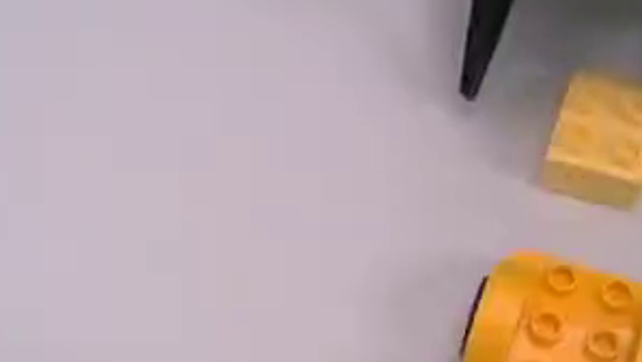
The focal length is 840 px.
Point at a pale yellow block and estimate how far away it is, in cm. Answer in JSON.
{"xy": [599, 158], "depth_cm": 26.4}
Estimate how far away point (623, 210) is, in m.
0.278
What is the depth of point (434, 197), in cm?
28.7
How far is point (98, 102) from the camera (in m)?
0.321
